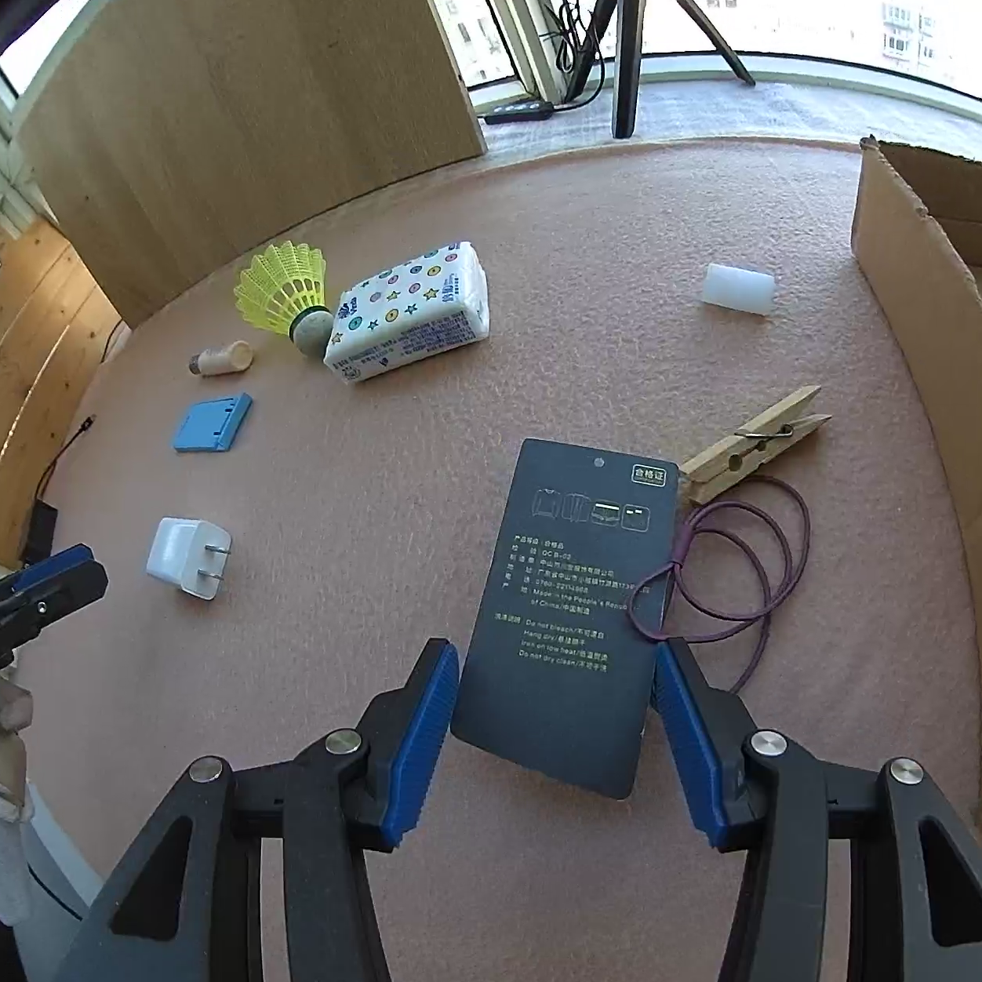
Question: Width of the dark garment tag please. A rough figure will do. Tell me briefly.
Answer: 39 mm or so.

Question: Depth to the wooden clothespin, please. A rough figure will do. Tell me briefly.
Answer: 144 mm, roughly.

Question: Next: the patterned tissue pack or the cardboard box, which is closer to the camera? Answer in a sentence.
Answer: The cardboard box is in front.

